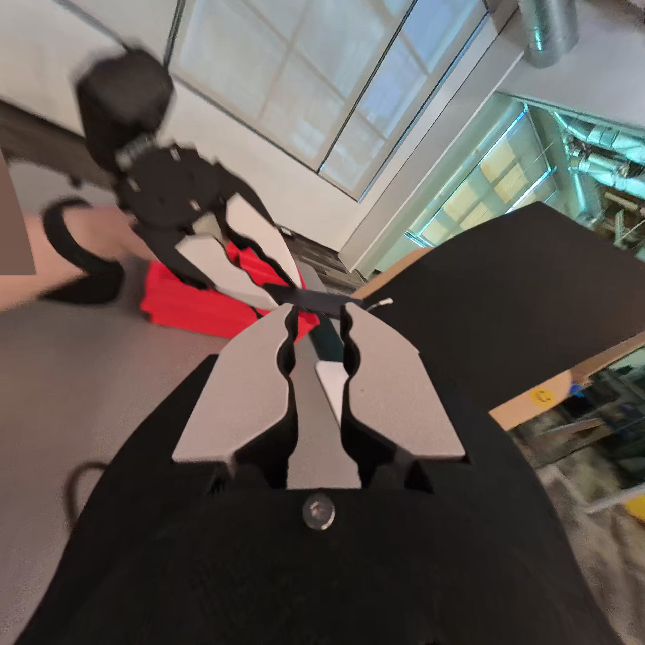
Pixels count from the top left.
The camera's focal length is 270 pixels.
Measured from the camera, the point at 457,34 is 2.62m away.
Relative to the camera, the red bin at 195,307 sits at a depth of 0.43m.
Between the red bin at 195,307 and the point at 451,108, the distance is 3.76m.
The camera depth at the point at 42,538 is 0.23m.
As for the point at 640,552 and the point at 511,218, the farther away is the point at 640,552.
Looking through the camera, the point at 198,92 is about 2.23m away.
The point at 250,340 appears at a camera distance of 0.10m.
Measured from the camera, the point at 451,108 is 2.93m away.
